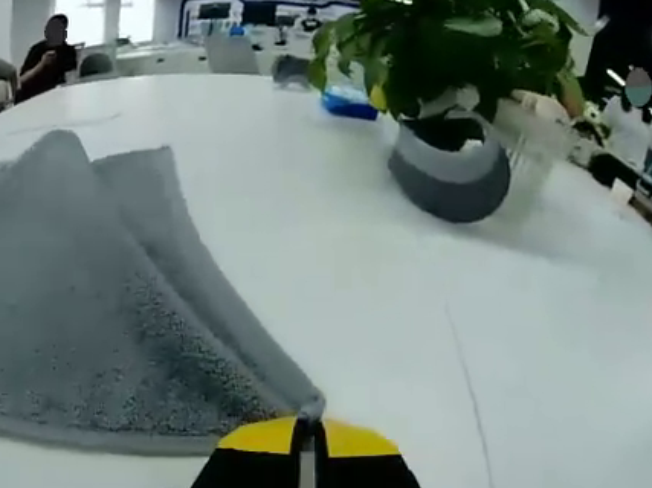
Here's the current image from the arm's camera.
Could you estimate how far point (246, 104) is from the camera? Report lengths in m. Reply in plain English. From where the picture was taken, point (246, 104) is about 0.553 meters away.
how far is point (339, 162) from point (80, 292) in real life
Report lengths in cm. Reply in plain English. As the crow flies, point (80, 292) to point (339, 162) is 29.0 centimeters.
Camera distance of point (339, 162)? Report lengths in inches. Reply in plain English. Seen from the camera, point (339, 162) lies at a depth of 14.0 inches.
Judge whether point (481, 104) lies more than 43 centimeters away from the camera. No.
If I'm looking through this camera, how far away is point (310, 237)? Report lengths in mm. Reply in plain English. Measured from the camera, point (310, 237) is 225 millimeters away.
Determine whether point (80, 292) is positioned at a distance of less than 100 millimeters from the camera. No.
